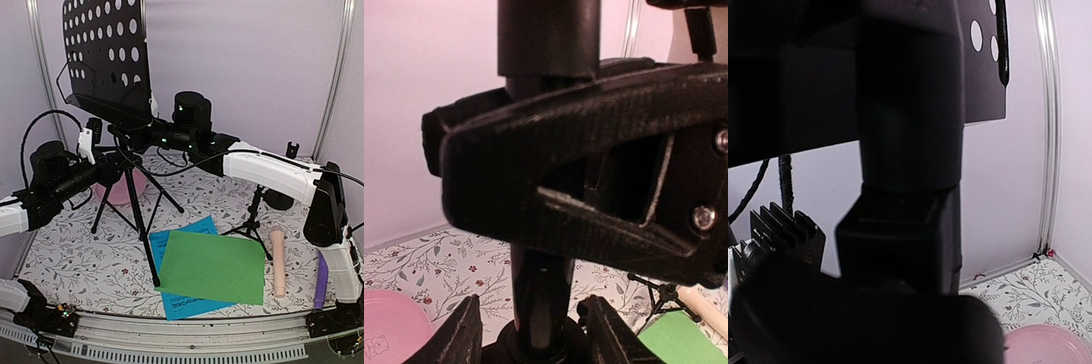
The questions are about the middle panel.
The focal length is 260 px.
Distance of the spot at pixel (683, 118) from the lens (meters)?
0.047 meters, roughly.
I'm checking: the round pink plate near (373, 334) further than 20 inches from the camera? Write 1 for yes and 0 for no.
0
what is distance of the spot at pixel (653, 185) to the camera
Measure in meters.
About 0.071 meters.
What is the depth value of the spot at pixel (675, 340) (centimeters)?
I'd estimate 37.5 centimeters.
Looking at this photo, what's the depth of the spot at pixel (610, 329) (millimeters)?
I'd estimate 70 millimeters.
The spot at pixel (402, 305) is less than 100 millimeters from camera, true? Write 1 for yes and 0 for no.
0
